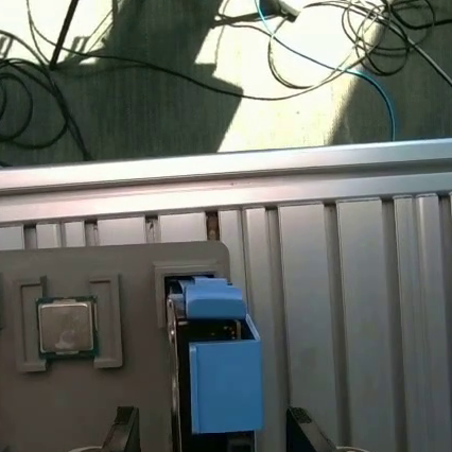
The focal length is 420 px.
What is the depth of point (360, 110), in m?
1.133
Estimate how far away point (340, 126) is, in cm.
113.3
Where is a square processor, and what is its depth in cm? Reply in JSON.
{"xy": [67, 318], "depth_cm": 25.5}
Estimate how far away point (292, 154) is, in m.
0.279
